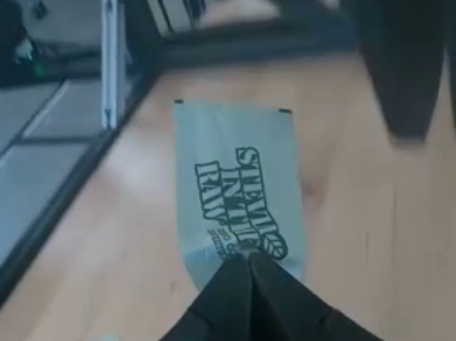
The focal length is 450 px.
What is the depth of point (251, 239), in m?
0.114
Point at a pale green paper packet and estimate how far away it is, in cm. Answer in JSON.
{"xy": [238, 180], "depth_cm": 11.8}
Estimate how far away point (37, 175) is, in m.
2.115
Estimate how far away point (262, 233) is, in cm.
11.6
